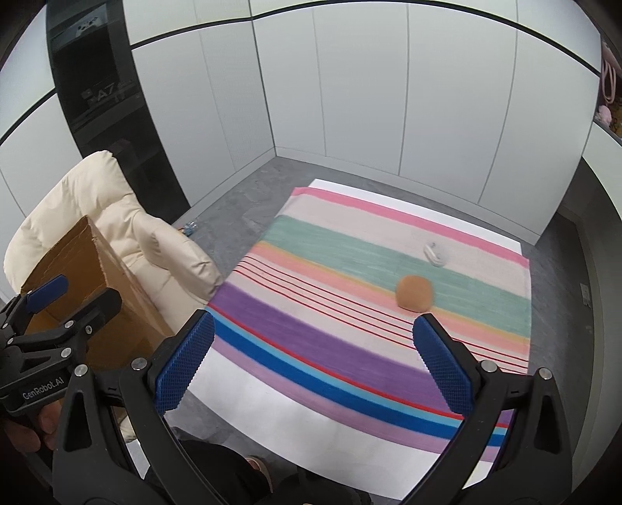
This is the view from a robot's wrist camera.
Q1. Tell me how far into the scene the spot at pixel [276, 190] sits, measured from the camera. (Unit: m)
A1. ~1.376 meters

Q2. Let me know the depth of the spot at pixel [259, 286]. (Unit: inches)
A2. ~16.0 inches

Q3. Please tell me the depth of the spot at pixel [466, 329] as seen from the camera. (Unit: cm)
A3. ~31.0 centimeters

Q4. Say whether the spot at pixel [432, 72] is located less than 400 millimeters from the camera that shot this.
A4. Nope

